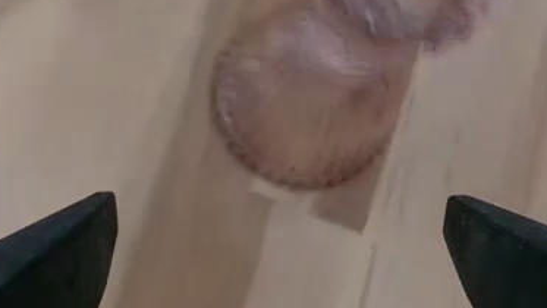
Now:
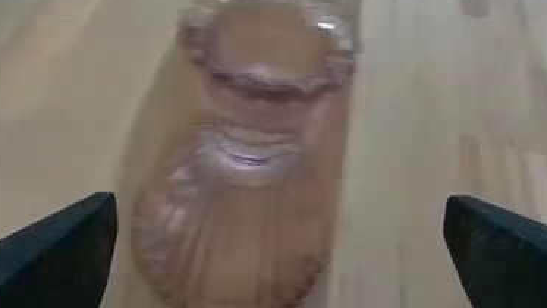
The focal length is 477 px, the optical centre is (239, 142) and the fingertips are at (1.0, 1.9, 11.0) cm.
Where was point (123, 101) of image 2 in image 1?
out of view
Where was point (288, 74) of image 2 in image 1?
out of view
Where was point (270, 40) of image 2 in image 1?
out of view
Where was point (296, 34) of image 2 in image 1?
out of view
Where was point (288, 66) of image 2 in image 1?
out of view
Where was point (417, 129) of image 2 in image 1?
[506, 13]
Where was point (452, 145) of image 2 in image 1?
[538, 37]
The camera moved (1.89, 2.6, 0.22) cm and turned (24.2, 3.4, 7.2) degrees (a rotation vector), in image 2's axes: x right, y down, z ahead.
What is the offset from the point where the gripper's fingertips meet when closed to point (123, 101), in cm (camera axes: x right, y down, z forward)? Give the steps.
Same point in image 1: out of view, so can't triangulate
Depth by eye ≈ 20.1 cm
Right of the camera = (x - centre x) × depth / focal length = (123 - 239) × 20.1 / 477 = -4.9 cm
Down from the camera = (y - centre y) × depth / focal length = (101 - 142) × 20.1 / 477 = -1.7 cm
From the fingertips = (right, down, depth) - fingertips = (-4.9, -1.7, 20.1) - (1.0, 1.9, 11.0) = (-5.9, -3.6, 9.1) cm
Between the fingers? no
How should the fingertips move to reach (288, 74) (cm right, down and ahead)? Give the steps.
Same point in image 1: out of view, so can't triangulate
Depth by eye ≈ 11.5 cm
Right of the camera = (x - centre x) × depth / focal length = (288 - 239) × 11.5 / 477 = 1.2 cm
Down from the camera = (y - centre y) × depth / focal length = (74 - 142) × 11.5 / 477 = -1.6 cm
From the fingertips = (right, down, depth) - fingertips = (1.2, -1.6, 11.5) - (1.0, 1.9, 11.0) = (0.2, -3.5, 0.5) cm
Between the fingers? no
